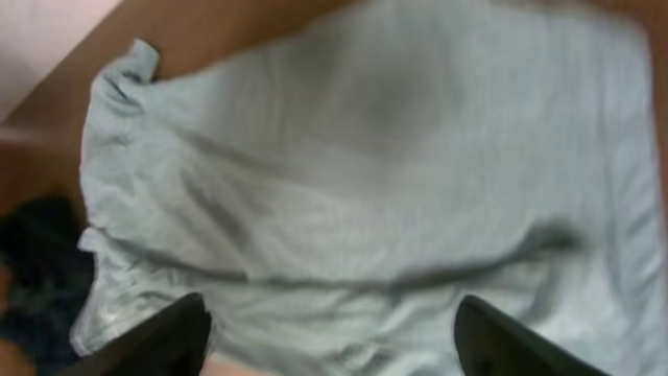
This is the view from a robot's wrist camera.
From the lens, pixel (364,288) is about 27 cm away.
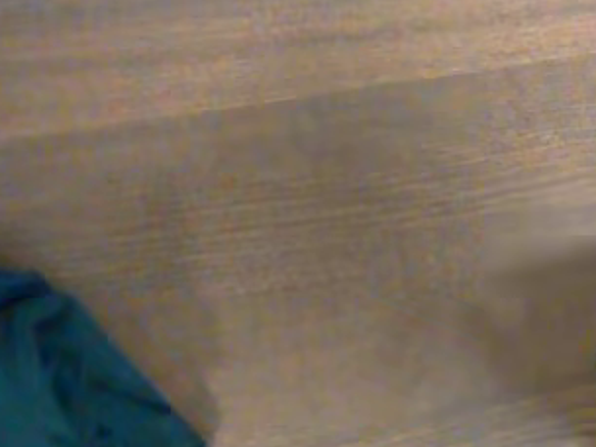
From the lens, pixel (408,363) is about 42 cm away.
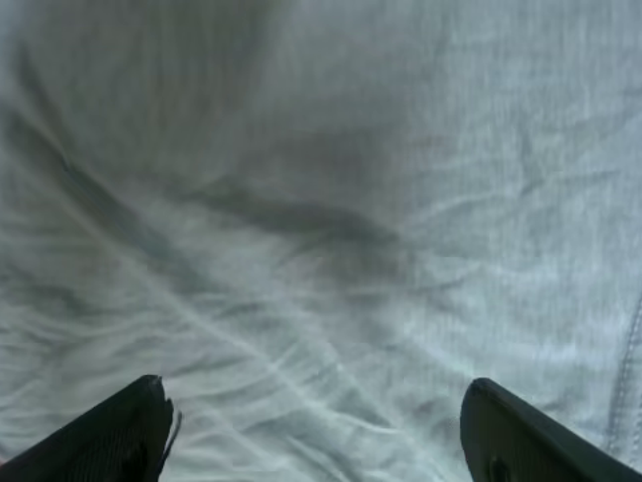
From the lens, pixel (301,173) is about 18 cm away.
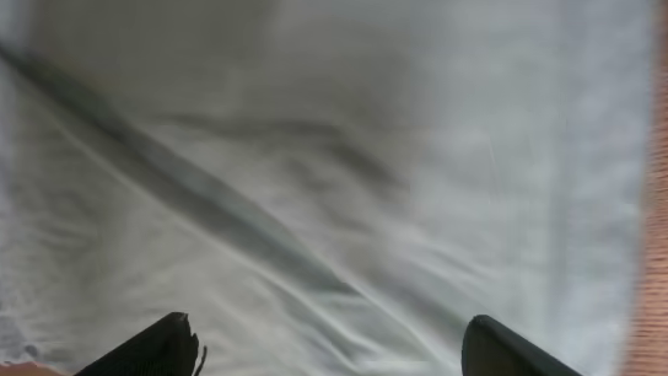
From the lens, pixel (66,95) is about 24 cm away.
